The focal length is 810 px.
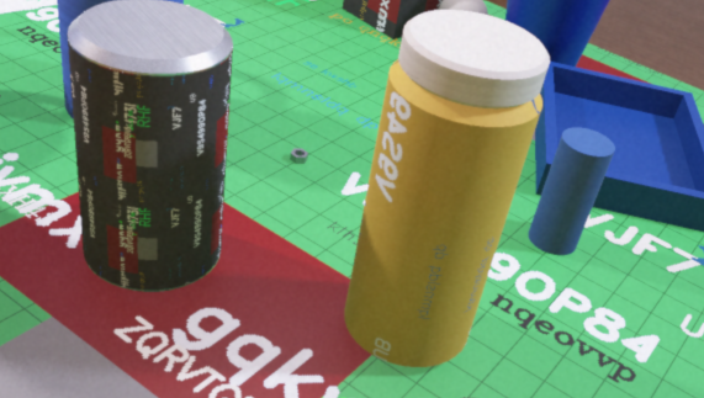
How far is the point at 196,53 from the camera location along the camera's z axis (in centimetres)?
32.9

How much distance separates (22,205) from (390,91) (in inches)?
8.83

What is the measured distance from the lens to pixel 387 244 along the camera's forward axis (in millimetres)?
333

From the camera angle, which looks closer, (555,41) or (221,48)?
(221,48)

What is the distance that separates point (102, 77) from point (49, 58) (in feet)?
0.87

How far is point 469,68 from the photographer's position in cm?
28.3

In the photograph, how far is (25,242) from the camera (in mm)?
405

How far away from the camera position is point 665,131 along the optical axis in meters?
0.60

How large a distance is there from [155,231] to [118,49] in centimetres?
8.3

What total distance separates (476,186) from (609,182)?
219mm

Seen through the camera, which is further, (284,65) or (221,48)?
(284,65)

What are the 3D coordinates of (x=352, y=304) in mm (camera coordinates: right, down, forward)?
(0, 49, 369)

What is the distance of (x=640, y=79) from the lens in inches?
26.87

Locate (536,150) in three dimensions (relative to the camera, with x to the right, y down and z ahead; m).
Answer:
(0.127, -0.033, 0.547)

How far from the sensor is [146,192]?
1.148 ft

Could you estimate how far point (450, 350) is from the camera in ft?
1.20
